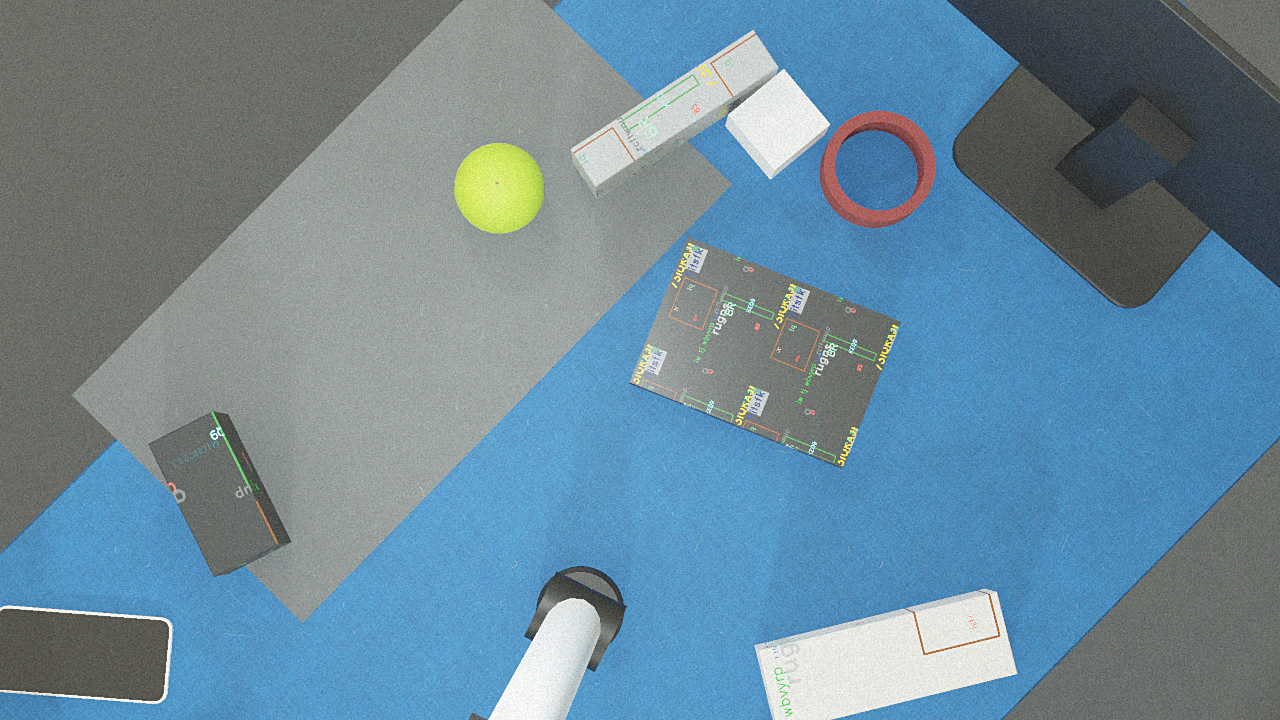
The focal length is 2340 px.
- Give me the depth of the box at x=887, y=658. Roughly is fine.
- approx. 1.9 m
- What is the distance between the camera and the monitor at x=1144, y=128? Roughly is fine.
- approx. 1.8 m
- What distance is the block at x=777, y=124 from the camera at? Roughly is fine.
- approx. 2.0 m
